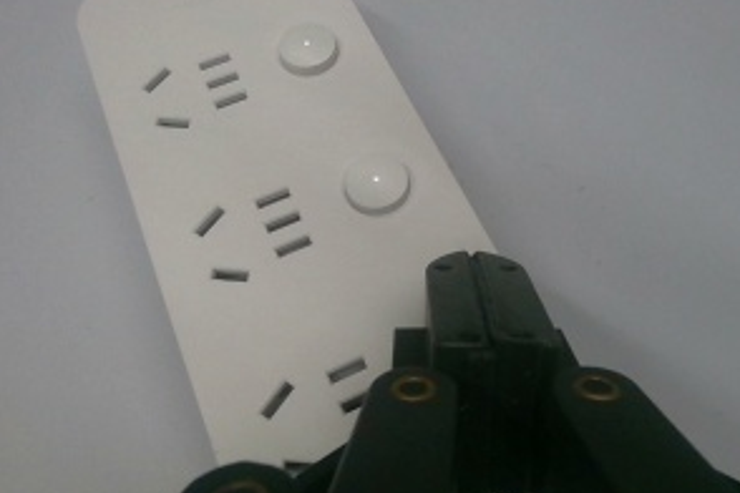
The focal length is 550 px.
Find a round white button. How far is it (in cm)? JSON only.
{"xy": [308, 41], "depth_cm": 13.6}
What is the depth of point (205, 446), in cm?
12.9
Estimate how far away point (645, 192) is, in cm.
15.8
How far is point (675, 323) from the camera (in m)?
0.143
